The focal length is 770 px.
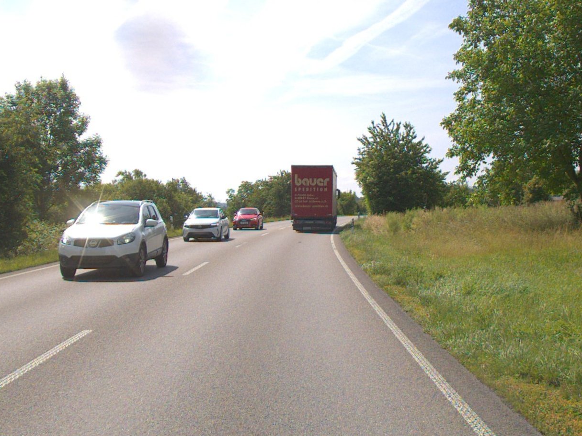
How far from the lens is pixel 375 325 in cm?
1026

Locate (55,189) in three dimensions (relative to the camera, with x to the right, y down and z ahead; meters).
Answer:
(-14.97, -1.75, 49.19)

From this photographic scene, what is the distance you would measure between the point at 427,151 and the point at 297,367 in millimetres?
65963

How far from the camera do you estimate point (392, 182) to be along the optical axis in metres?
68.5

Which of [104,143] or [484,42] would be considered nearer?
[484,42]

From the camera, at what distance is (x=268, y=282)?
16.0m

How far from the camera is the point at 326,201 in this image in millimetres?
46466

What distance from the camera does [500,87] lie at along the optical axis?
2640 centimetres

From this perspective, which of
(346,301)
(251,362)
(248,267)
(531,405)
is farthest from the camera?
(248,267)

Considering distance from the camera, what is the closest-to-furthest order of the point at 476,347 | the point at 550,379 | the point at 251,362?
the point at 550,379 → the point at 251,362 → the point at 476,347

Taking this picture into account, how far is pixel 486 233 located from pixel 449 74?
9.08 metres

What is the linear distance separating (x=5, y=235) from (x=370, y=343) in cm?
2034

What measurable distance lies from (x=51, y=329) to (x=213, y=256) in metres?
14.2

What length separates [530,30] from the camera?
2407cm

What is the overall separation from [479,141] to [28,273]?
14709mm

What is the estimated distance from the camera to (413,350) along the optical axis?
27.9 feet

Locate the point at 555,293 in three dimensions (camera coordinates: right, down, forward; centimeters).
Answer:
(411, 112, 1201)

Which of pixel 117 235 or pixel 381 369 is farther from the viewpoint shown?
pixel 117 235

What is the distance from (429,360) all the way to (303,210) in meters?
38.7

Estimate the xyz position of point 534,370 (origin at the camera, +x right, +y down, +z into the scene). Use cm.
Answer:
(227, 135, 722)

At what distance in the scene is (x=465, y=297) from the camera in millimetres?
11972

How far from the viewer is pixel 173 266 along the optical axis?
19.8 meters
